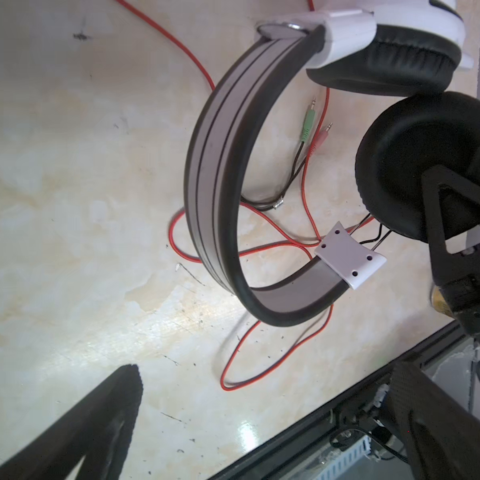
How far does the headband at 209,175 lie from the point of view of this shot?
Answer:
approx. 11.5 centimeters
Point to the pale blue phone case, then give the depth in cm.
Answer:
pale blue phone case not visible
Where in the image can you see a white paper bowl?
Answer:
not found
